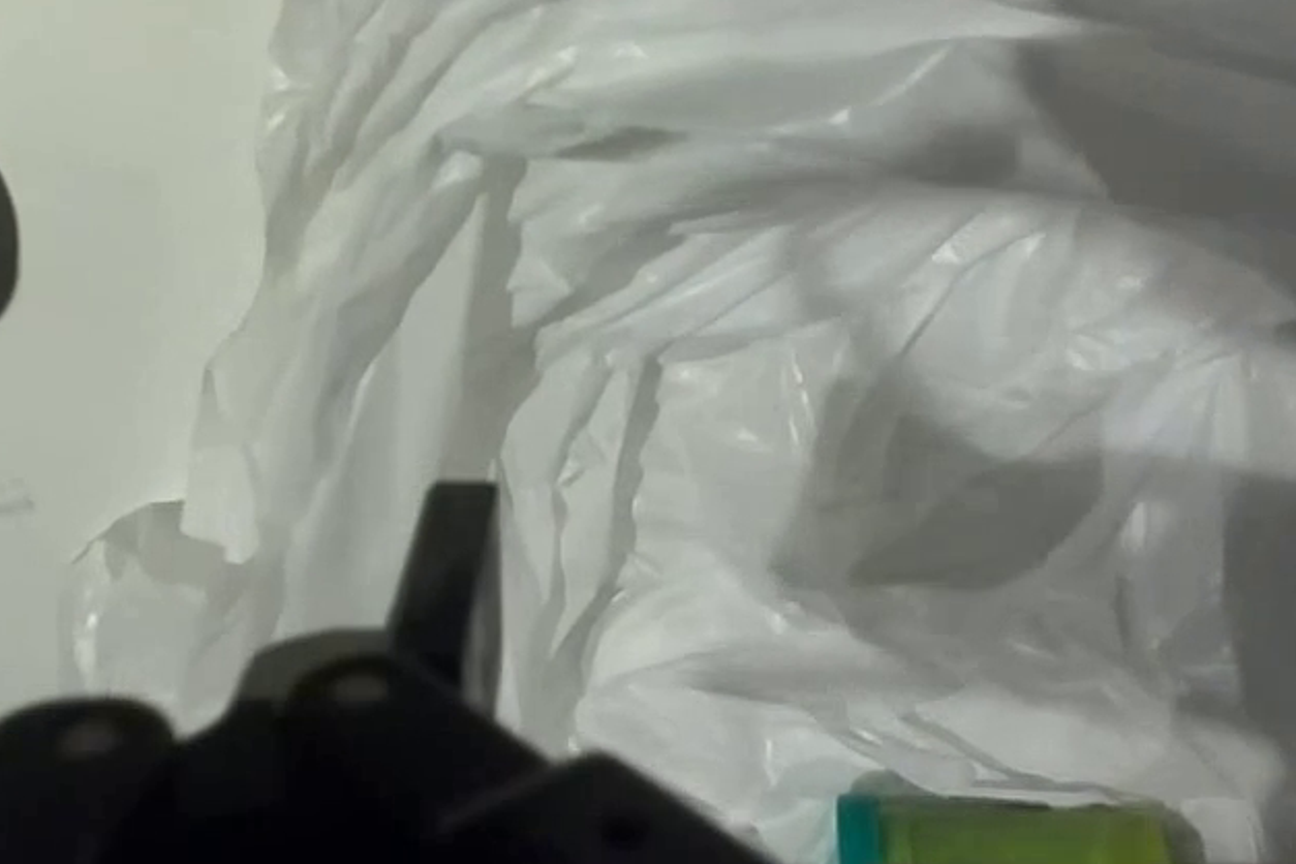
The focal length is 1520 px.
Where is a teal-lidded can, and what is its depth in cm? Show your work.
Location: (1013, 836)
Opposite edges: (838, 840), (1188, 829)
Apparent size = √((1188 - 838)² + (840 - 829)²) = 350 px
Real size ≈ 6.2 cm
Depth = focal length × real size / apparent size = 1520 × 6.2 / 350 = 26.9 cm
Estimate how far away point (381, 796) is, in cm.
10.2
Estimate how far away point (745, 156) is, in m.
0.236
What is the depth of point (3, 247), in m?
0.311
